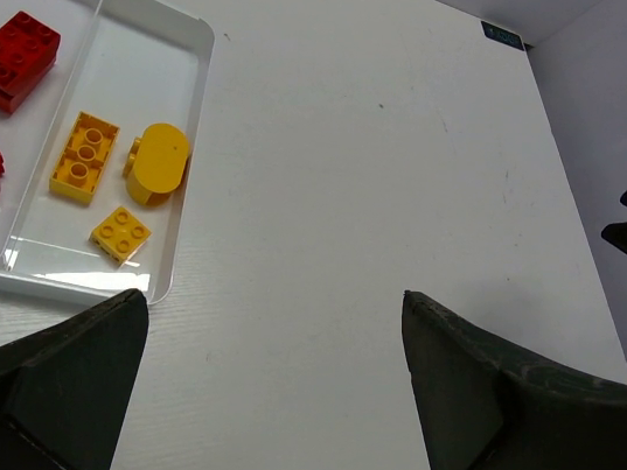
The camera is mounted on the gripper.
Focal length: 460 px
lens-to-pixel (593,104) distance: 31.8 in
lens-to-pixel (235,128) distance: 17.8 in
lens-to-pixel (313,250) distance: 18.0 in
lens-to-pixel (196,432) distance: 13.6 in
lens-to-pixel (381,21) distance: 25.1 in
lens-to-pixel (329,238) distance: 18.6 in
